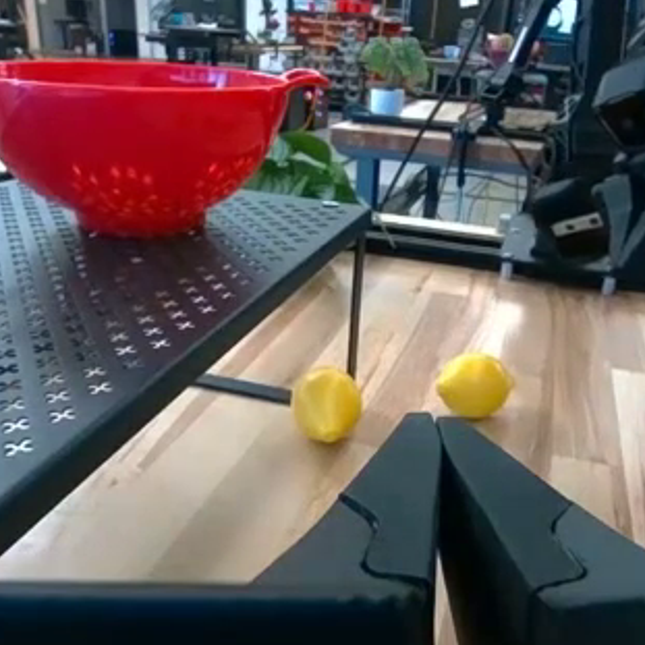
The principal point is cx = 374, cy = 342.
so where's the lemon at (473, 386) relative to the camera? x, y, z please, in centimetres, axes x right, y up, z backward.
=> (6.7, -3.0, -45.1)
